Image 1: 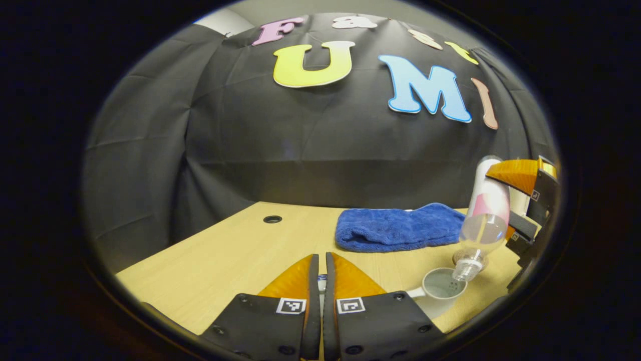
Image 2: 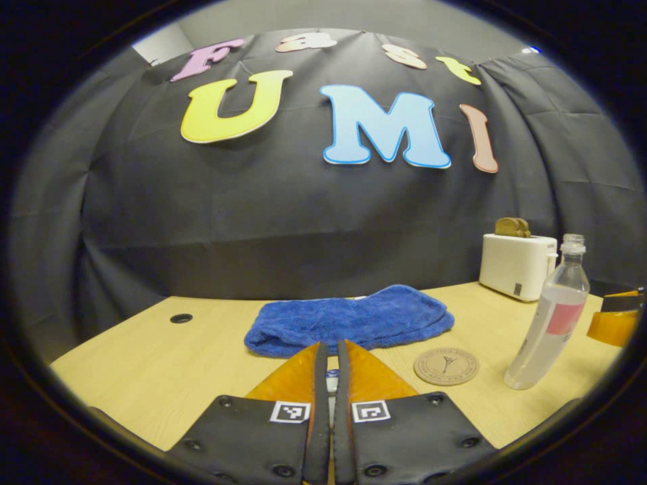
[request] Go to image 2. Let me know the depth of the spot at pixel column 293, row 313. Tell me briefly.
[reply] About 41.4 cm from the camera.
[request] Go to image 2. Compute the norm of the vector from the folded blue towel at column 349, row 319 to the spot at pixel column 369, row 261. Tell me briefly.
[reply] 23.1 cm
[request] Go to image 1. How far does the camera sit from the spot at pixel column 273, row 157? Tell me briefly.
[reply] Around 57.2 cm.
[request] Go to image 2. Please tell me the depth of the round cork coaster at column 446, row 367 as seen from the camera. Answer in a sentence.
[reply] Its depth is about 21.3 cm.
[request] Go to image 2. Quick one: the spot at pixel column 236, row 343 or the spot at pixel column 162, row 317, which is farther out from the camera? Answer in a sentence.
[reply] The spot at pixel column 162, row 317, it's more distant.
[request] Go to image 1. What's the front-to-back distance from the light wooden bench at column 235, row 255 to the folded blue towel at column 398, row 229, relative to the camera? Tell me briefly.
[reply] 6.5 cm more distance.
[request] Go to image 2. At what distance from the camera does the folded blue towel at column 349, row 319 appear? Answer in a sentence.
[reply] It's about 36.5 cm away.
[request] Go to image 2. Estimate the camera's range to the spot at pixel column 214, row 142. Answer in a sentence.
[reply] The depth is 50.3 cm.
